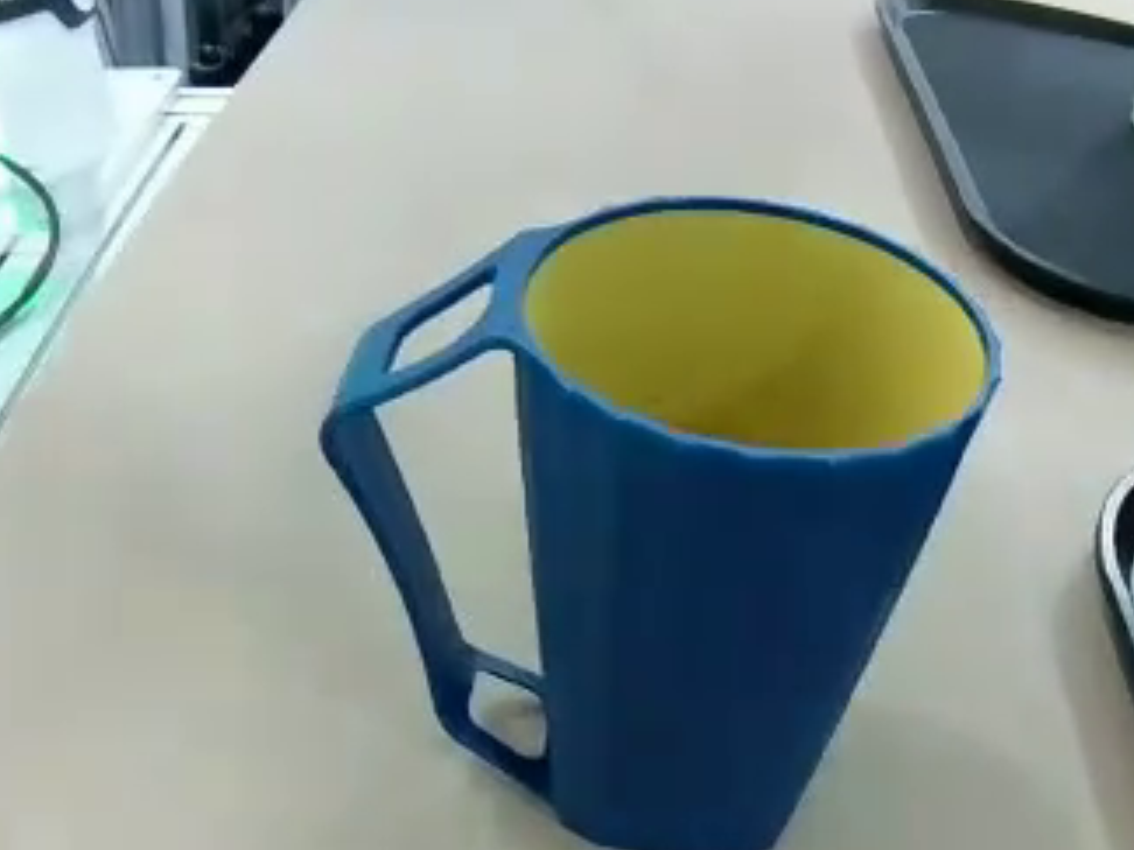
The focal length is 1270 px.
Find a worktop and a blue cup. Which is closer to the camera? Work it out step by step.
Worktop: pixel (138, 568), depth ~ 30.5 cm
Blue cup: pixel (715, 568), depth ~ 18.7 cm
Comparison: 18.7 < 30.5
Answer: blue cup
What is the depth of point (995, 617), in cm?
32.2
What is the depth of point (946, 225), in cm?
47.5
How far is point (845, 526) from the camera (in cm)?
18.2
